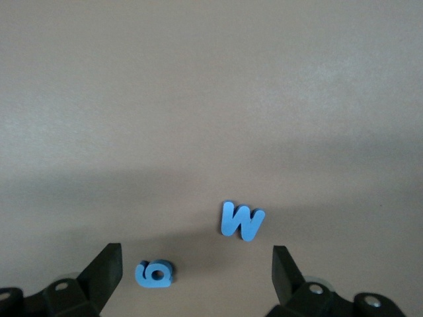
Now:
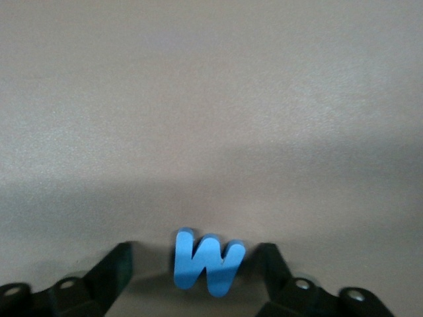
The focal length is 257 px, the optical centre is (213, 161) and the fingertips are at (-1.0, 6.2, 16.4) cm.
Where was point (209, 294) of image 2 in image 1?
[242, 240]
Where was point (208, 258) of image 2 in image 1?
[242, 218]
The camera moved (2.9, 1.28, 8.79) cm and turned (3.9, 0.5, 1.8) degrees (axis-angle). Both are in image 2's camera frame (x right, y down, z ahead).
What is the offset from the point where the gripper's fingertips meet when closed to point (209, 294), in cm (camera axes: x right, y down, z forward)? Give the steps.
In image 1: (242, 240)
Lens distortion: small
Corrected for the turn = (242, 240) rotated by (-3.9, -0.5, -1.8) degrees = (243, 259)
Parallax in y = 259 − 294 = -35 px
Pixels from centre = 259 − 161 = 98 px
Depth = (focal length × move down − pixels from centre × move ahead) / parallax = (257 × 1.28 − 98 × 8.79) / (-35) = (328.96 − 861.42) / (-35) = -532.46 / (-35) = 15.2 cm
Right of the camera = (x − centre x) × depth / focal length = (209 − 213) × 15.2 / 257 = -0.2 cm
Down from the camera = (y − centre y) × depth / focal length = (294 − 161) × 15.2 / 257 = 7.9 cm
From the fingertips = (right, down, depth) − fingertips = (-0.2, 7.9, 15.2) − (-1.0, 6.2, 16.4) = (0.8, 1.7, -1.2) cm
Is that point where the fingertips would close? maybe
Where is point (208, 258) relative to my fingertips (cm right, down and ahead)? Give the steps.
In image 1: (242, 218)
Lens distortion: small
Corrected for the turn = (242, 218) rotated by (-3.9, -0.5, -1.8) degrees = (242, 236)
Parallax in x = 242 − 208 = 34 px
Pixels from centre = 242 − 213 = 29 px
Depth = (focal length × move right − pixels from centre × move ahead) / parallax = (257 × 2.9 − 29 × 8.79) / 34 = (745.3 − 254.91) / 34 = 490.39 / 34 = 14.4 cm
Right of the camera = (x − centre x) × depth / focal length = (208 − 213) × 14.4 / 257 = -0.3 cm
Down from the camera = (y − centre y) × depth / focal length = (258 − 161) × 14.4 / 257 = 5.4 cm
From the fingertips = (right, down, depth) − fingertips = (-0.3, 5.4, 14.4) − (-1.0, 6.2, 16.4) = (0.7, -0.8, -2.0) cm
Is that point where the fingertips would close? yes
